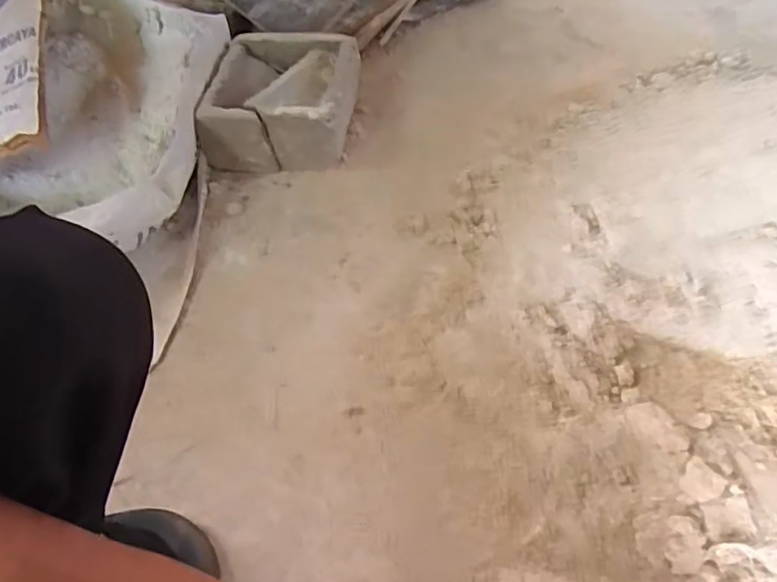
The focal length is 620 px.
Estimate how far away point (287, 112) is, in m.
0.862
